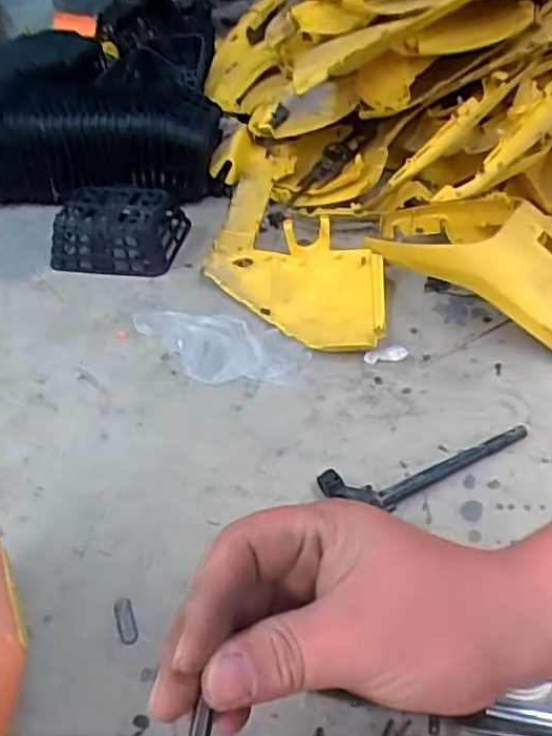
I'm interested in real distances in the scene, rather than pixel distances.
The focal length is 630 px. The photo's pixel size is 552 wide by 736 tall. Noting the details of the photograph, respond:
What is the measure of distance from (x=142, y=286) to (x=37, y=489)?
597mm

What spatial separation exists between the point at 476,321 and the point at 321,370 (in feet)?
1.22

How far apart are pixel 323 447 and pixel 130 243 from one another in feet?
2.41

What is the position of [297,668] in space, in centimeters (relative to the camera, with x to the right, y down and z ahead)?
(0.7, 10.0, 20.5)

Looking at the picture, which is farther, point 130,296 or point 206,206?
point 206,206

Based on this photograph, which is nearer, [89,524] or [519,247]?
[89,524]

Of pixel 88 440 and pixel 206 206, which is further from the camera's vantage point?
pixel 206 206

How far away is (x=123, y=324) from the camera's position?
4.555 feet

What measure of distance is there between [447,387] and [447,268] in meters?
0.25

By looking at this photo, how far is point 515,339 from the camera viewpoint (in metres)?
1.27

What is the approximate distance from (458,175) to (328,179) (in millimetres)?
375

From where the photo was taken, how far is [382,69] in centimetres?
167.8

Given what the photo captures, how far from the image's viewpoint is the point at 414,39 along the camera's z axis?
5.212 ft

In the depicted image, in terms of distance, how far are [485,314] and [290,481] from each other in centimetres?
62.1

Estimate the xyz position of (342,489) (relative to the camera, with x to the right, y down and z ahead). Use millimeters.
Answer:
(105, 193, 987)

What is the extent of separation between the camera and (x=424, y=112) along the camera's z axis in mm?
1744

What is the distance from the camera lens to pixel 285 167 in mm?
1855

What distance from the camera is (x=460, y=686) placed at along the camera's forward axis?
20.9 cm

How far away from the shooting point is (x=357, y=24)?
5.923ft

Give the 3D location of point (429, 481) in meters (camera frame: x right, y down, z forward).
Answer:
(0.249, 0.184, 1.009)

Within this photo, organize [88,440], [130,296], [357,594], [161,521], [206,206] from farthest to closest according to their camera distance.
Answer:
[206,206] > [130,296] > [88,440] > [161,521] > [357,594]

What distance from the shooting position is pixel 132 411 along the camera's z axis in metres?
1.20

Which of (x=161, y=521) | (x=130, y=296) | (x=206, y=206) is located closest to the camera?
(x=161, y=521)
